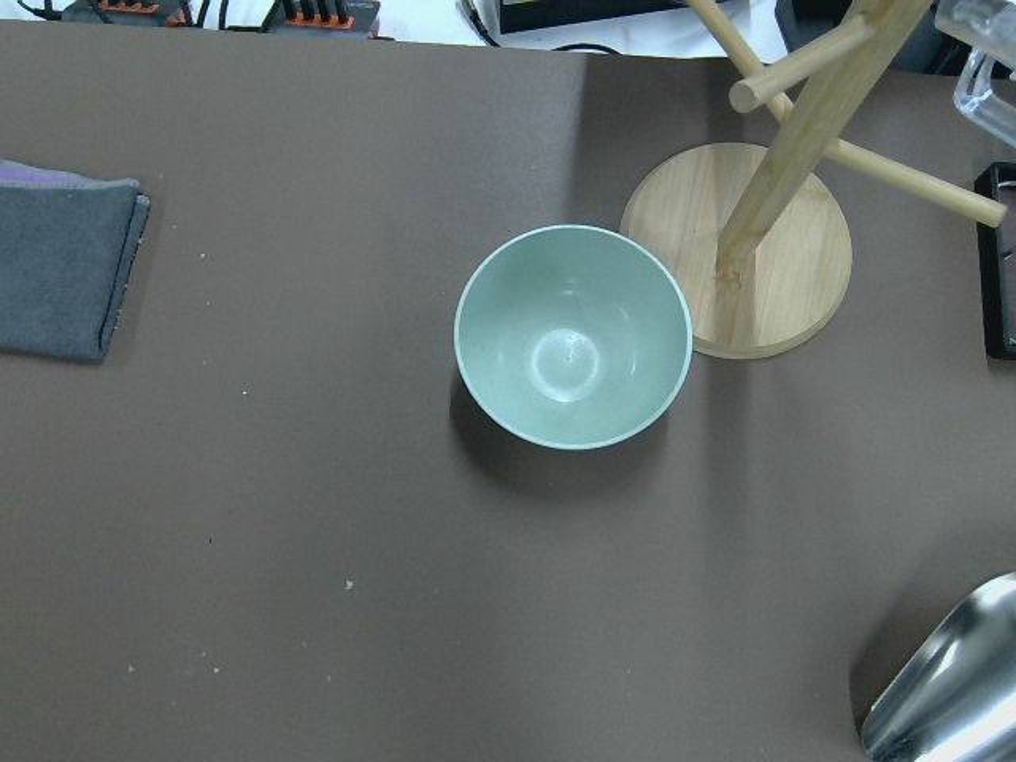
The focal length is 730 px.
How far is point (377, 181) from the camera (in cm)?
50.8
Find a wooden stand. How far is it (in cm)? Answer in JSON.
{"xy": [746, 226], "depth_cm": 43.2}
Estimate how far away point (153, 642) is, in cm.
43.0
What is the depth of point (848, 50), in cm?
26.4
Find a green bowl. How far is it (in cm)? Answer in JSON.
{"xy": [573, 321], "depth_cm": 46.5}
